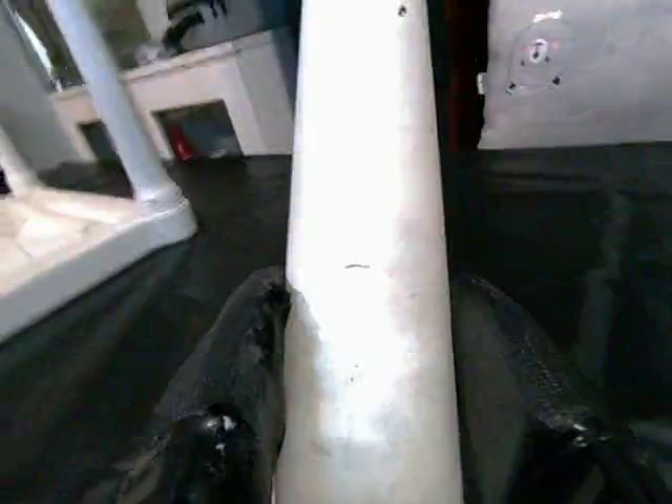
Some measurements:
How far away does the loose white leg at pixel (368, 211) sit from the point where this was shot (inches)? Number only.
3.8
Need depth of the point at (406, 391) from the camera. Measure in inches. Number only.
3.4
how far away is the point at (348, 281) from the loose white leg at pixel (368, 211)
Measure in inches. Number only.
0.7
